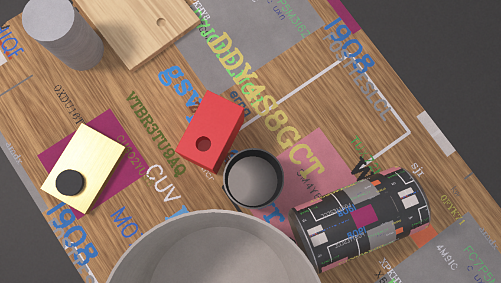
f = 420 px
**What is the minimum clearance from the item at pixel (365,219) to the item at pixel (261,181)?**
~1.7 centimetres

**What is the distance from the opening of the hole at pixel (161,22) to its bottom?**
~0.4 centimetres

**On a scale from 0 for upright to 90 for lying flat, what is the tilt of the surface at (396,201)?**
~83 deg

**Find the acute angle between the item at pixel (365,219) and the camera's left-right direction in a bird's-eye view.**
~22 deg

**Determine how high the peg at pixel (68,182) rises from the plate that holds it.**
~0.6 centimetres

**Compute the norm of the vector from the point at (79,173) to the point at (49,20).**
~15.0 centimetres

